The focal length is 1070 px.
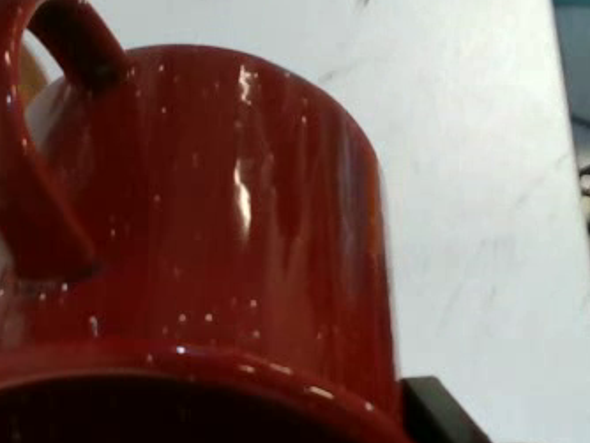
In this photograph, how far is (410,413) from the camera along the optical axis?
168 millimetres

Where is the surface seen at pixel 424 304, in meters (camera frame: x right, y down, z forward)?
(0.043, 0.028, 0.360)

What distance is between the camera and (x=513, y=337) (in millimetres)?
356

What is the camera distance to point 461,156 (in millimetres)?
388

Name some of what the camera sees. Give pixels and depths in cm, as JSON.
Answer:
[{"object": "red mug", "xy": [168, 343], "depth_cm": 13.2}]

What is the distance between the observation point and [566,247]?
37.2cm

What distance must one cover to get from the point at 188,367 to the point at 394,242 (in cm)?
24.4

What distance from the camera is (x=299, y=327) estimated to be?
145 millimetres

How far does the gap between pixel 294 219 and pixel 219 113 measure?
0.078ft

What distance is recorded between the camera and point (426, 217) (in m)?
0.376

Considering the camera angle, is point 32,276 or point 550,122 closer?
point 32,276

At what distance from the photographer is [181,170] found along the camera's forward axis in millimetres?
161

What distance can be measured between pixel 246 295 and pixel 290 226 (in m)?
0.019

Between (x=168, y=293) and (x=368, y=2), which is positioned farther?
(x=368, y=2)

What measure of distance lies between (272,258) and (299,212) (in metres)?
0.014

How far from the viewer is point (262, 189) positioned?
0.162 m

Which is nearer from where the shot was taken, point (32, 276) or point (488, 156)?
point (32, 276)

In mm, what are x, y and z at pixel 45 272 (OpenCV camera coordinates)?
(-33, 7, 140)
